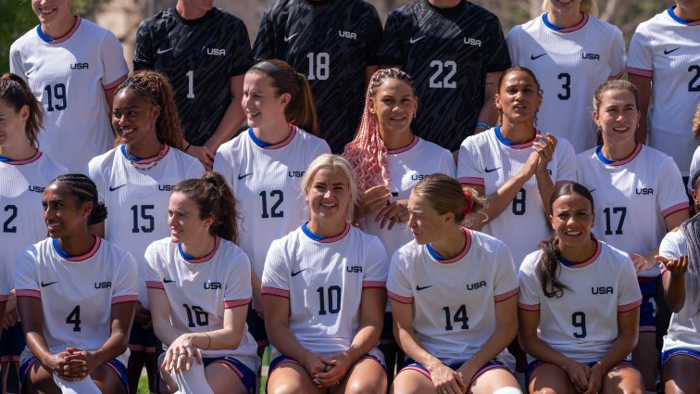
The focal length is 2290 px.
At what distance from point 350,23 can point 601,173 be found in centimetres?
175

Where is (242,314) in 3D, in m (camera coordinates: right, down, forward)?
(-0.52, 0.57, 10.99)

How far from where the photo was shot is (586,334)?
11.1 m

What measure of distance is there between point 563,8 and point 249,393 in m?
3.34

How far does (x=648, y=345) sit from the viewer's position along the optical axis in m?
11.6

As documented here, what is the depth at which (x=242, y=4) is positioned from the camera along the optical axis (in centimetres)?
6102

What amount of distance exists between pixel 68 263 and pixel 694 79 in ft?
12.8

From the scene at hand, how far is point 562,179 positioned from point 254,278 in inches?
66.8

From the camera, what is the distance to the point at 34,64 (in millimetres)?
13031

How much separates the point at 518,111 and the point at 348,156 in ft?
3.09

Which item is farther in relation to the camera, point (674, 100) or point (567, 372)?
point (674, 100)

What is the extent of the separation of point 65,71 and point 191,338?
2889mm

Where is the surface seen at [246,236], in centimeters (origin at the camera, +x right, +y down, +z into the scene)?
(-54, 21, 1195)

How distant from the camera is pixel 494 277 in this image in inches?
436

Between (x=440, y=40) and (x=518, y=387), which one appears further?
(x=440, y=40)

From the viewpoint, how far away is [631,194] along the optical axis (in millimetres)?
11967

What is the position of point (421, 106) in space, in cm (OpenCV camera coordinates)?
(40, -51, 1283)

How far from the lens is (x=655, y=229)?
1203 centimetres

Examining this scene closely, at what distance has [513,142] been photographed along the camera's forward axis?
12108 mm

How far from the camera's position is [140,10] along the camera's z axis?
49.9m
